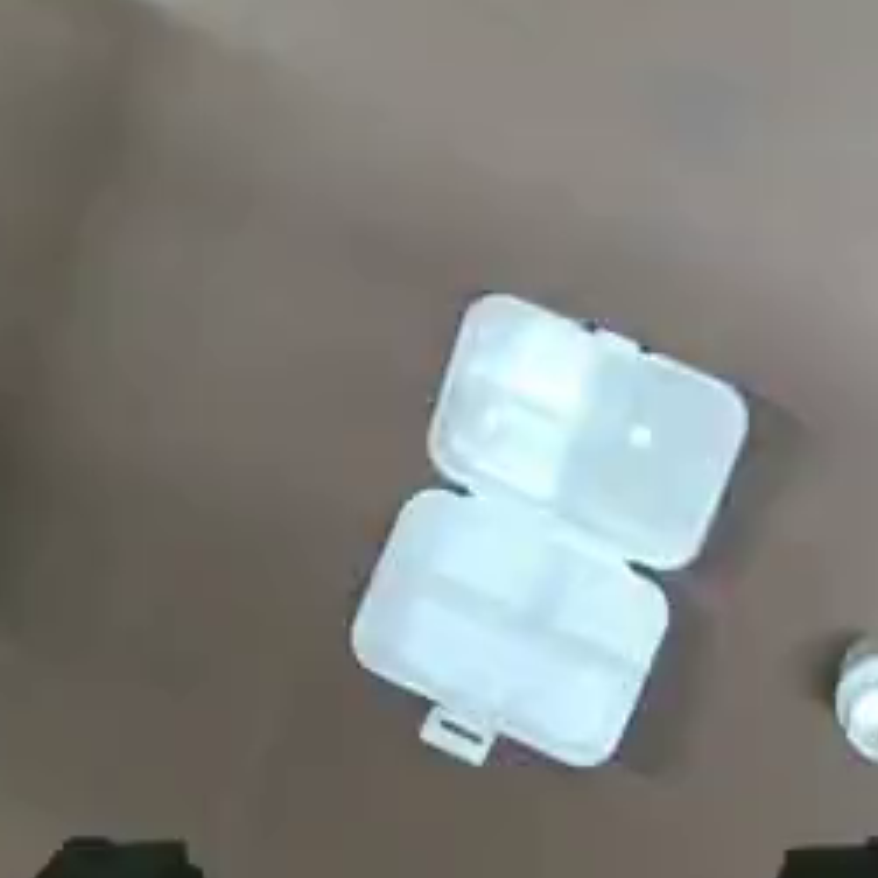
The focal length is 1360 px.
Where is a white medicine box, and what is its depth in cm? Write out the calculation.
Position in the image: (585, 445)
Opposite edges: (466, 760), (619, 336)
Apparent size = √((619 − 466)² + (760 − 336)²) = 451 px
Physical size ≈ 16.5 cm
Distance from the camera = focal length × physical size ÷ apparent size = 1360 × 16.5 ÷ 451 = 49.8 cm
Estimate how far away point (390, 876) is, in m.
0.553
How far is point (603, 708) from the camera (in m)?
0.504
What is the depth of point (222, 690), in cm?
56.0
